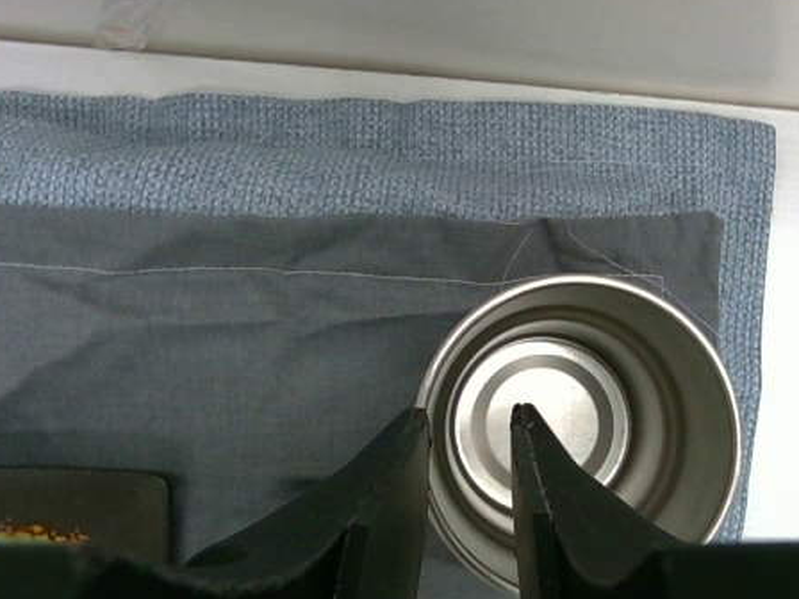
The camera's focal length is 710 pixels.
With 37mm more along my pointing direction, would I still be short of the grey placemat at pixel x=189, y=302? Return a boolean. true
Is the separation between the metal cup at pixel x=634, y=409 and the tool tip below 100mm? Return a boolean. true
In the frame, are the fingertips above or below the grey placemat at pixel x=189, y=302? In the frame, the fingertips are below the grey placemat at pixel x=189, y=302.
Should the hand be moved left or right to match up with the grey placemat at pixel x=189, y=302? With the gripper as reference, the grey placemat at pixel x=189, y=302 sits to the left.
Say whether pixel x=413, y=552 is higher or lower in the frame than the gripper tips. In the frame, pixel x=413, y=552 appears lower than the gripper tips.
